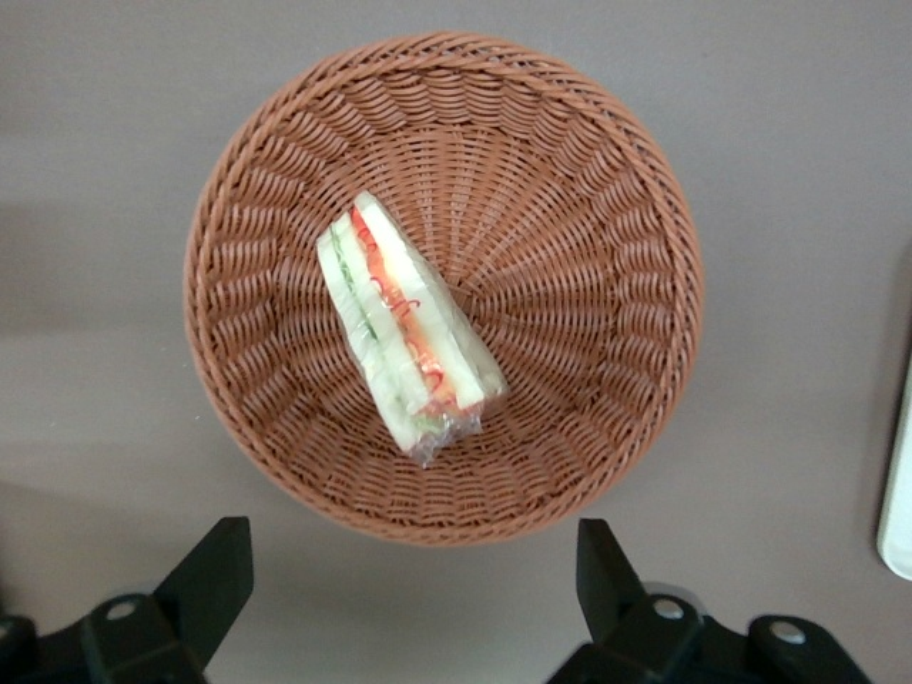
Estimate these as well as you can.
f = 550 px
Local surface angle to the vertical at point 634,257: 25 degrees
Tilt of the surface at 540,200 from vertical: 85 degrees
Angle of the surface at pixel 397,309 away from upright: 47 degrees
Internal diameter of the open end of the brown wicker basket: 0.273 metres
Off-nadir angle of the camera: 14 degrees
